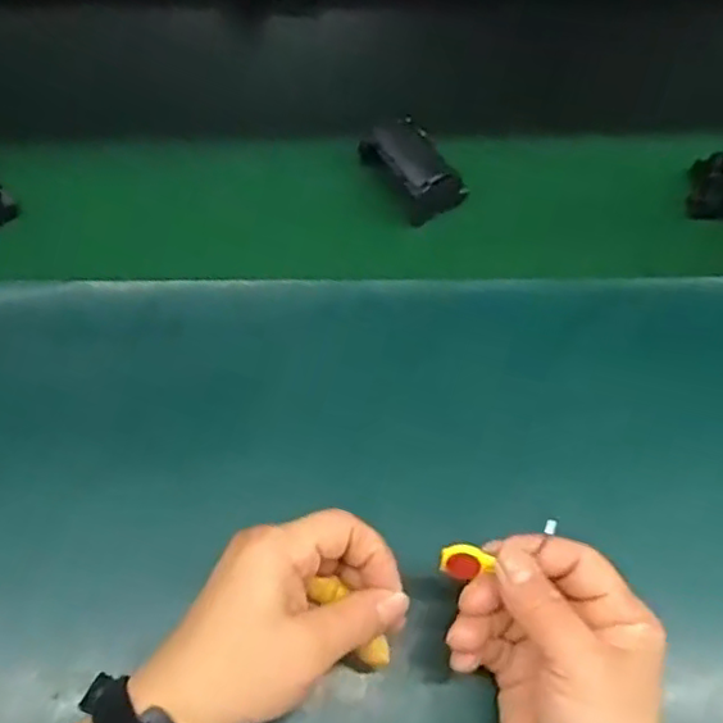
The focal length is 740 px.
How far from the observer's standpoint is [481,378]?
1.524 ft

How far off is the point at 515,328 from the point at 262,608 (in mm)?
250

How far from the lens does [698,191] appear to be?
56.3 centimetres

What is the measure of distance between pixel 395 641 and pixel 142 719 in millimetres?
149

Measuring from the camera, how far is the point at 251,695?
296 mm

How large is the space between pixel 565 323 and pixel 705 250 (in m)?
0.132

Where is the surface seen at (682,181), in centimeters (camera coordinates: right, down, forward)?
(22.0, -12.4, 57.7)

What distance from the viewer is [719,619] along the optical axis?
0.420 m

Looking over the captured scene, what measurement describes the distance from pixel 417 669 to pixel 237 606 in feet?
0.419

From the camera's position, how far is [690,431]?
0.466 m

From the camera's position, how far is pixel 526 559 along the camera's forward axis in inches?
13.49

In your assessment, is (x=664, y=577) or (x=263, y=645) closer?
(x=263, y=645)

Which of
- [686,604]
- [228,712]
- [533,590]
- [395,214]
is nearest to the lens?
[228,712]

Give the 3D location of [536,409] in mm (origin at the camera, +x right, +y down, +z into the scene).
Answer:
(101, 30, 458)

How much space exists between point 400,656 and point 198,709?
0.129m

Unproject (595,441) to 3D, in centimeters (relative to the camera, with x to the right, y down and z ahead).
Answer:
(13.3, 4.8, 45.4)

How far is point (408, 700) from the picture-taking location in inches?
14.85

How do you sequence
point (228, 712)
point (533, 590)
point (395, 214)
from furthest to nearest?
point (395, 214)
point (533, 590)
point (228, 712)

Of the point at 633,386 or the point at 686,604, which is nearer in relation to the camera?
the point at 686,604

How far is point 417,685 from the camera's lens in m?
0.380

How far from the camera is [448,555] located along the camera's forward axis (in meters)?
0.350

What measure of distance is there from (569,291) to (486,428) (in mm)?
103

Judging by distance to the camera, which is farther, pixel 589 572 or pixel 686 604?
pixel 686 604
